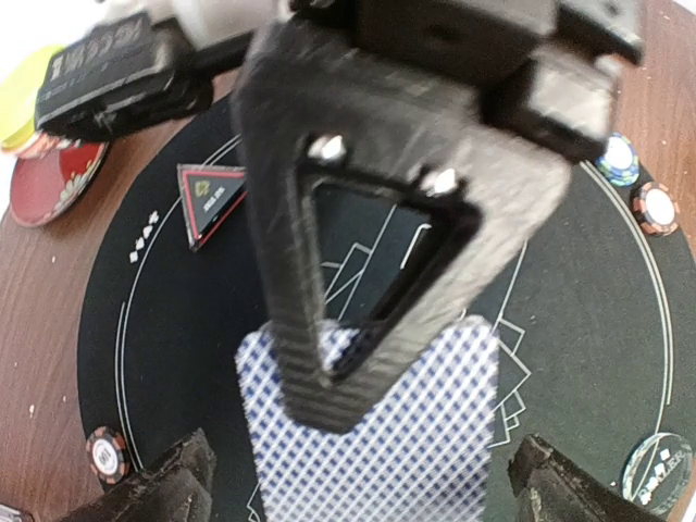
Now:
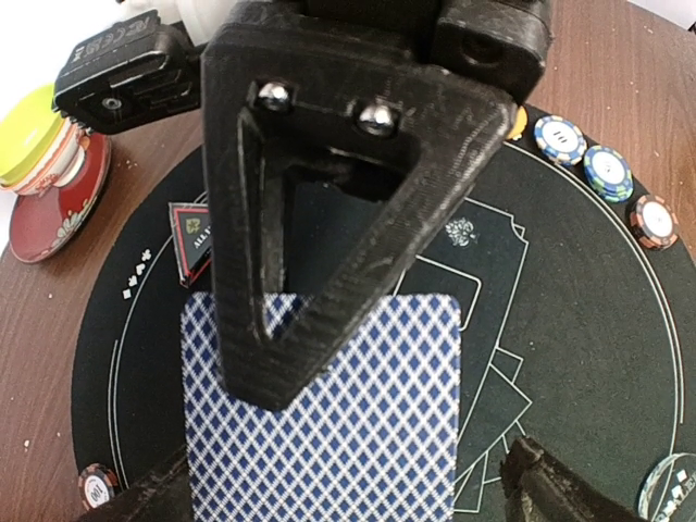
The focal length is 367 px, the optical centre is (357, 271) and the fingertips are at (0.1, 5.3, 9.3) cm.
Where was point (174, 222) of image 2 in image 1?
[183, 184]
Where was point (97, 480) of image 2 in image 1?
[105, 443]
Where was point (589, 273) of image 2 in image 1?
[591, 253]
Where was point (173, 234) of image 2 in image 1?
[181, 196]
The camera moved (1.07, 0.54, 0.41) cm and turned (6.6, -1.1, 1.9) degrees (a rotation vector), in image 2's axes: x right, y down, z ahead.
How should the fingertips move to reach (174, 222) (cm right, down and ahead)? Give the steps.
In image 1: (183, 184)
Lens distortion: large, but it mostly cancels out here
Corrected for the turn = (183, 184) rotated by (-6.6, 1.1, -1.9) degrees = (193, 234)
Parallax in x = 193 - 174 = 19 px
Pixels from centre = 193 - 357 = -164 px
Depth = (focal length * move right - pixels from centre * move ahead) / parallax = (367 * 1.07 - (-164) * 0.41) / 19 = (392.69 - (-67.24)) / 19 = 459.93 / 19 = 24.2 cm
Right of the camera: about -13.3 cm
Down from the camera: about -3.6 cm
From the fingertips = (right, down, depth) - fingertips = (-13.3, -3.6, 24.2) - (0.1, 5.3, 9.3) = (-13.4, -8.9, 14.9) cm
Between the fingers? no
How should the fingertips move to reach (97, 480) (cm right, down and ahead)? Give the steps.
In image 1: (105, 443)
Lens distortion: too large to triangulate
Depth by eye: about 18.3 cm
Right of the camera: about -18.2 cm
Down from the camera: about 14.6 cm
From the fingertips = (right, down, depth) - fingertips = (-18.2, 14.6, 18.3) - (0.1, 5.3, 9.3) = (-18.3, 9.3, 9.0) cm
Between the fingers? no
